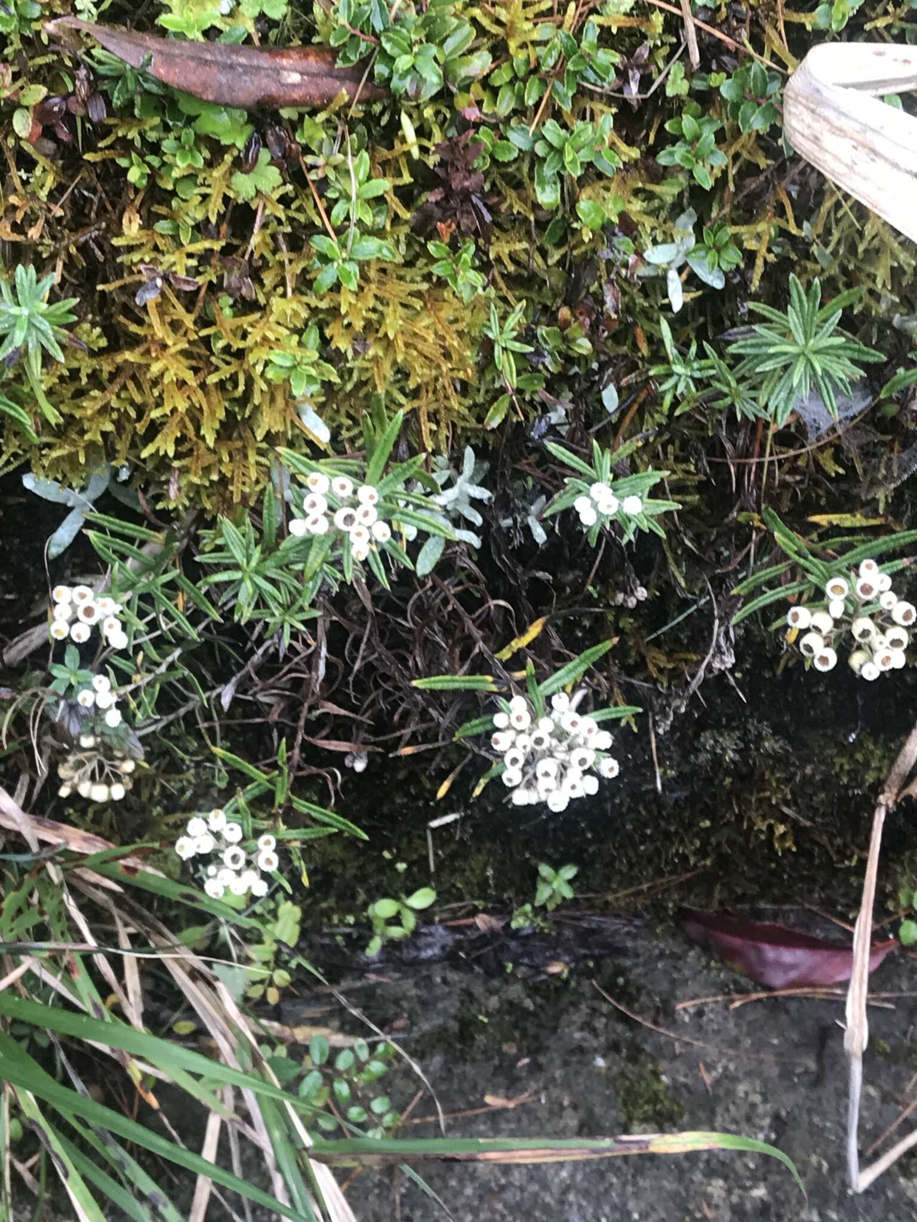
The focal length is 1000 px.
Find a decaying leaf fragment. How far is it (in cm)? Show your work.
Pixel: (234, 68)
Edges: (45, 30), (385, 95)
Span in the image = sqrt((385 - 45)^2 + (95 - 30)^2) = 346 px
Physical span: about 9.8 cm
Depth = focal length * physical span / span in the image = 1000 * 9.8 / 346 = 28.3 cm
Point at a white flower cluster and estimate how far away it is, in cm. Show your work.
Pixel: (550, 753)
Edges: (494, 727), (614, 776)
Span in the image = sqrt((614 - 494)^2 + (776 - 727)^2) = 130 px
Physical span: about 4.1 cm
Depth = focal length * physical span / span in the image = 1000 * 4.1 / 130 = 31.5 cm
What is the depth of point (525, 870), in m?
0.40
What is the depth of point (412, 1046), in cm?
38.5
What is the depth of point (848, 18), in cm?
30.7
